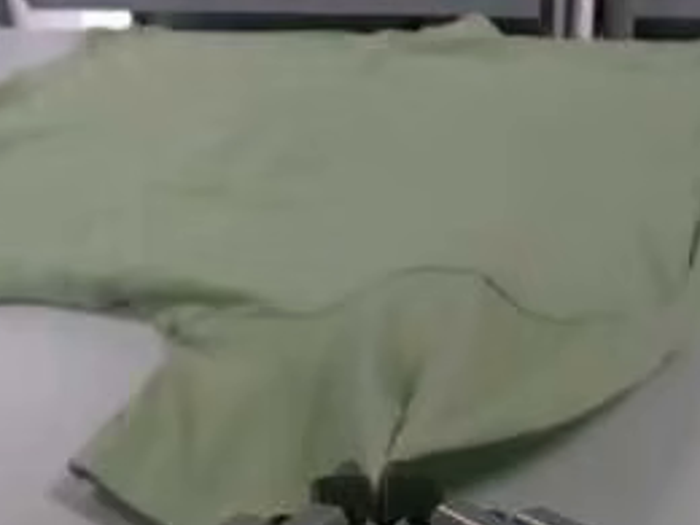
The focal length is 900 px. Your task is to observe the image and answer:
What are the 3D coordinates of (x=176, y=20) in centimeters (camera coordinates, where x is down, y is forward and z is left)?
(-43.7, 163.1, 31.4)

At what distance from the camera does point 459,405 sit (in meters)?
0.287

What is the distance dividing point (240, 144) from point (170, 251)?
0.152 metres

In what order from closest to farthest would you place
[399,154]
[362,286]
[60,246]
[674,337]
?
[674,337] < [362,286] < [60,246] < [399,154]

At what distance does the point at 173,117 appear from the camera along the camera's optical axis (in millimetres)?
612

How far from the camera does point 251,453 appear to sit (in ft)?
0.939

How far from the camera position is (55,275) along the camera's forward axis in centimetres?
41.2

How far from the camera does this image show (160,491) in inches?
10.88

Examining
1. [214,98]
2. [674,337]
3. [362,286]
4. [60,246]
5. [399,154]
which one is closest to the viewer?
[674,337]

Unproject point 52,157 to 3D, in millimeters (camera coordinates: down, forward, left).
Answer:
(-66, 566, 187)

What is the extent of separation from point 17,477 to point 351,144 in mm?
305

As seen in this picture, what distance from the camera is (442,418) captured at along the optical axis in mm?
280

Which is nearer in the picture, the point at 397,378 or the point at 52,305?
the point at 397,378

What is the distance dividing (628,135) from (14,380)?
358mm

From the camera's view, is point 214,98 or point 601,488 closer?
point 601,488

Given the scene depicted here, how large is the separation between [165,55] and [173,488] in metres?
0.541

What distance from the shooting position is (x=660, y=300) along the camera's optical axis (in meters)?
0.364

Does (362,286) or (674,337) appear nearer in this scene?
(674,337)

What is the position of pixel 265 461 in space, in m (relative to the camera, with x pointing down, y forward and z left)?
(0.064, 0.284, 0.027)

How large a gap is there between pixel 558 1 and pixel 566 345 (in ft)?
2.839

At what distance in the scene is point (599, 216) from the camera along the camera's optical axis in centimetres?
43.4

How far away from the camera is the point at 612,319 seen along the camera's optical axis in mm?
349

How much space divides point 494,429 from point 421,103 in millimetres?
356
